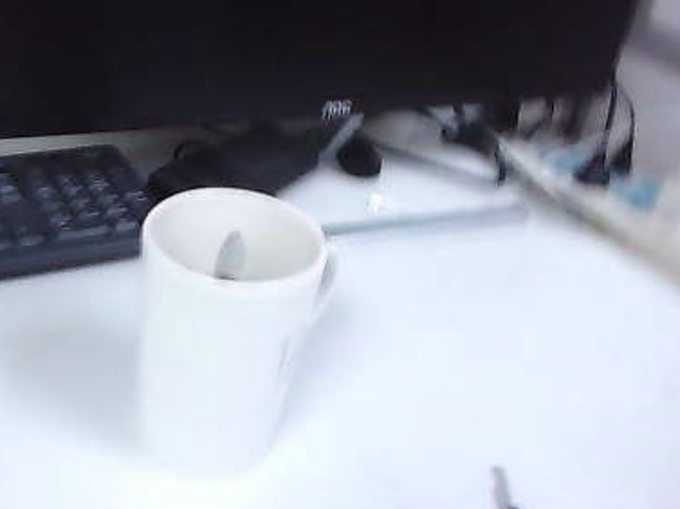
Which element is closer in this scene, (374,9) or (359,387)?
(359,387)

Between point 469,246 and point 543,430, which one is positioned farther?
point 469,246

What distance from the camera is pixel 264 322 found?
0.352 metres

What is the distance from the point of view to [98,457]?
40.6 centimetres

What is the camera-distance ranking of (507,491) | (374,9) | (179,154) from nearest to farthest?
(507,491)
(374,9)
(179,154)

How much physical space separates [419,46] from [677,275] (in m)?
0.360

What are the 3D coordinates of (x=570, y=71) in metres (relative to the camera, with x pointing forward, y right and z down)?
(0.710, 0.194, -0.155)

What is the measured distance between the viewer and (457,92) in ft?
2.173

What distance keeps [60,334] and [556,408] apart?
300mm

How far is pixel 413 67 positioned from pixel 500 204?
0.162 m

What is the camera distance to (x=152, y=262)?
0.352 m

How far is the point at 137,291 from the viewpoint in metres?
0.527

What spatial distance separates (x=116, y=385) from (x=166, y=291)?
0.127 metres

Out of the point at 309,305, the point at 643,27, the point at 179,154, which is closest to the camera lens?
the point at 309,305

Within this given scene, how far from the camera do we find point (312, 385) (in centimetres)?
48.4

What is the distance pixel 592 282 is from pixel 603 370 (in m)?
0.109

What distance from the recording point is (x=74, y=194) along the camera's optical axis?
560 mm

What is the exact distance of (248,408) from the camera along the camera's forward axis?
38.4cm

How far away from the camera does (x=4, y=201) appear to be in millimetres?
538

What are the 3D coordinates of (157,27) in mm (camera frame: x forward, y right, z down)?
(509, -116, -145)

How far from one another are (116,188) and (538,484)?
338 millimetres

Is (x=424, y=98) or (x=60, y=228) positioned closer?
(x=60, y=228)

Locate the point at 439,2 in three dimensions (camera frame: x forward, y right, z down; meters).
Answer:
(0.603, 0.072, -0.185)
